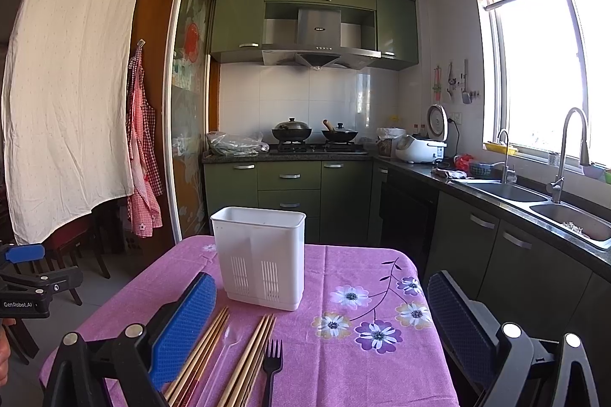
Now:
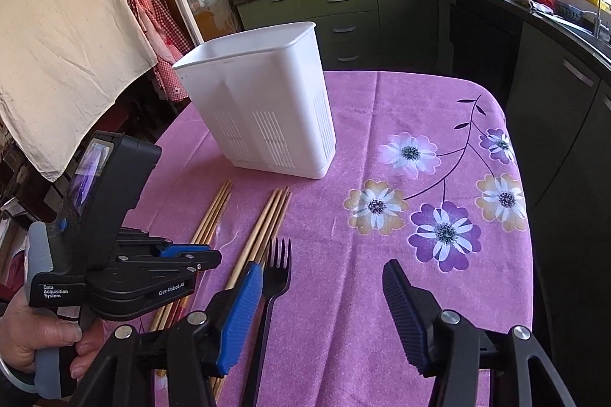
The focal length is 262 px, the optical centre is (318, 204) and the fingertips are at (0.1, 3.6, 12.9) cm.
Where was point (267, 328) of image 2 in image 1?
[271, 391]
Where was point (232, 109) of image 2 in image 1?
[247, 257]
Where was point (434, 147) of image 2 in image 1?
[366, 292]
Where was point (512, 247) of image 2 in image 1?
[424, 336]
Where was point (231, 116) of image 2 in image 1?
[244, 261]
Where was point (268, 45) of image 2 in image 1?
[277, 223]
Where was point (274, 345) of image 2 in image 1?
[277, 401]
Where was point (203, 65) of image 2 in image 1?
[236, 224]
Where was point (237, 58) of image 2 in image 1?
[263, 228]
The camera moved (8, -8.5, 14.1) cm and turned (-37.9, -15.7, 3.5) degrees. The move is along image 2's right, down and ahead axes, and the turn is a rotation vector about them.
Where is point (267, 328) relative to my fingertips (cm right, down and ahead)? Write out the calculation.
Match in image 1: (271, 391)
Lens distortion: too large to triangulate
Depth ≈ 20.2 cm
Right of the camera ≈ -4.3 cm
Down from the camera ≈ 10.6 cm
From the fingertips = (right, down, depth) - fingertips = (-4.3, 10.6, 20.2) - (0.1, 3.6, 12.9) = (-4.4, 7.0, 7.3) cm
Would the fingertips close on that exact spot? no
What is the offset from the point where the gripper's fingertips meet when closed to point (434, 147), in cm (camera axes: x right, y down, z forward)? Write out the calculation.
Match in image 1: (366, 292)
Lens distortion: too large to triangulate
Depth ≈ 28.6 cm
Right of the camera ≈ 13.9 cm
Down from the camera ≈ -6.8 cm
From the fingertips = (right, down, depth) - fingertips = (13.9, -6.8, 28.6) - (0.1, 3.6, 12.9) = (13.8, -10.4, 15.7) cm
Would the fingertips close on that exact spot? no
